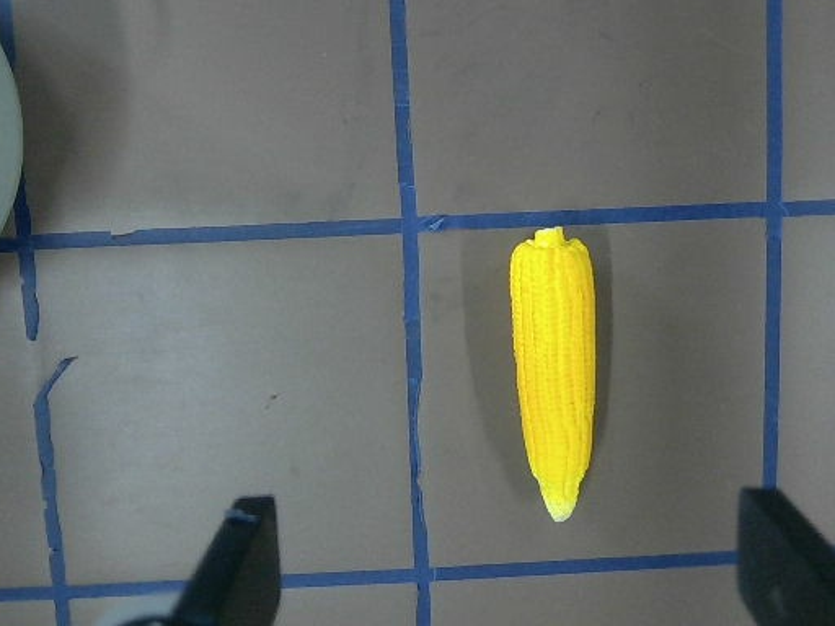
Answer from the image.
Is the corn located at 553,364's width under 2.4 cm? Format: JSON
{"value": false}

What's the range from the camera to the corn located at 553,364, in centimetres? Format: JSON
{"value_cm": 45.4}

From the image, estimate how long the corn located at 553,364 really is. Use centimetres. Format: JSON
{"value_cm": 18.8}

